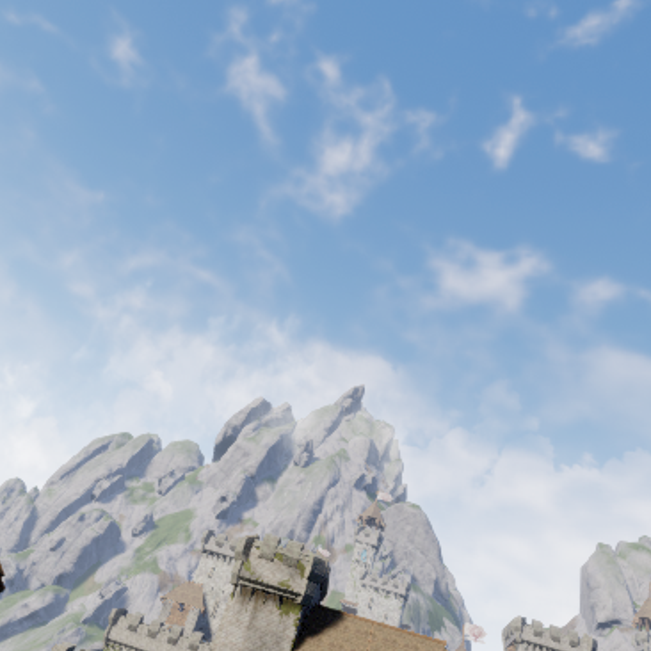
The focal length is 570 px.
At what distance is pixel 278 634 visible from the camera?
50250mm

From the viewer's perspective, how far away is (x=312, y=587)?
5174 centimetres

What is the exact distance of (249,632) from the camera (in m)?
50.4

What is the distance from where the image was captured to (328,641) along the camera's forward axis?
51.0m

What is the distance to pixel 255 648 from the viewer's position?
49797mm

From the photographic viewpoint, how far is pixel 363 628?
172ft

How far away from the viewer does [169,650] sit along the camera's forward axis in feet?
270

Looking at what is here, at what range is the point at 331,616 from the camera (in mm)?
53129
